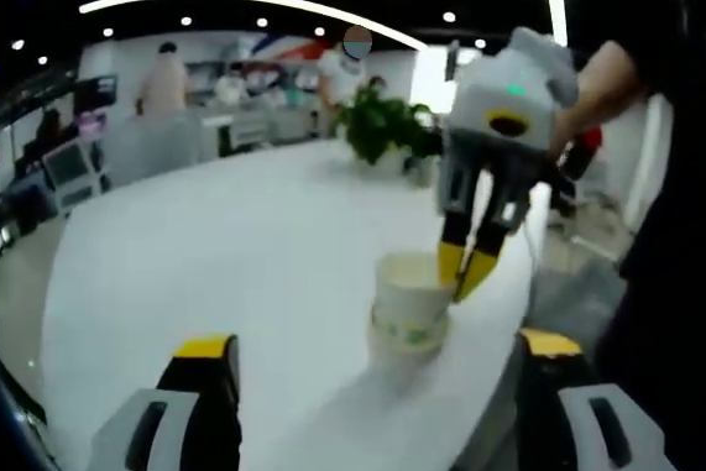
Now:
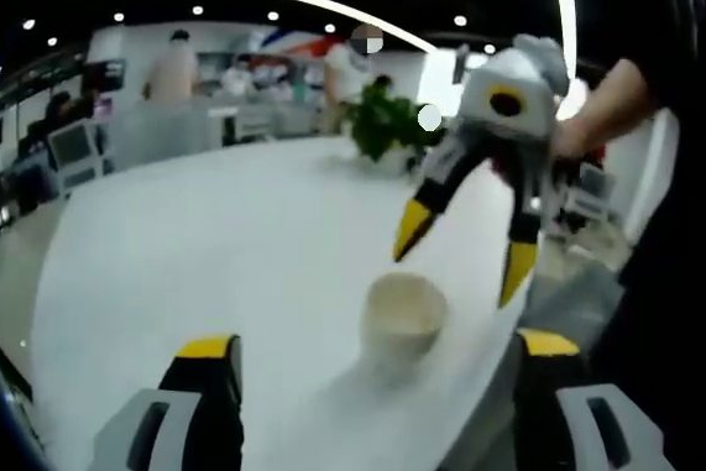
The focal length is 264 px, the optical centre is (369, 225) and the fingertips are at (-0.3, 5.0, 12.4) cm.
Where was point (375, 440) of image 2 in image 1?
[386, 444]
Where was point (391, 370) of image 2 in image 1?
[399, 374]
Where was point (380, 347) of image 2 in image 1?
[388, 353]
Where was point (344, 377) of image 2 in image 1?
[352, 384]
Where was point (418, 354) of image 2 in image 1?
[425, 358]
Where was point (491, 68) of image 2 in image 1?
[489, 82]
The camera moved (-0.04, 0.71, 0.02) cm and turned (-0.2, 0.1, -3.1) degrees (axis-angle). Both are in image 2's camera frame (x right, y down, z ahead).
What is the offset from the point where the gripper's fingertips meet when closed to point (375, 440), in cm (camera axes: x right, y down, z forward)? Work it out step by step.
Match in image 1: (386, 444)
Lens distortion: too large to triangulate
Depth by eye ≈ 18.7 cm
Right of the camera ≈ 0.5 cm
Down from the camera ≈ 20.3 cm
From the fingertips = (right, down, depth) - fingertips = (0.5, 20.3, 18.7) - (-0.3, 5.0, 12.4) = (0.8, 15.3, 6.3) cm
Between the fingers? no
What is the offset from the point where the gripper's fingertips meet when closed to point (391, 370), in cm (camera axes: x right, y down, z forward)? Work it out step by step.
Match in image 1: (399, 374)
Lens distortion: too large to triangulate
Depth by eye ≈ 23.3 cm
Right of the camera ≈ 2.2 cm
Down from the camera ≈ 14.4 cm
From the fingertips = (right, down, depth) - fingertips = (2.2, 14.4, 23.3) - (-0.3, 5.0, 12.4) = (2.5, 9.4, 10.9) cm
Between the fingers? no
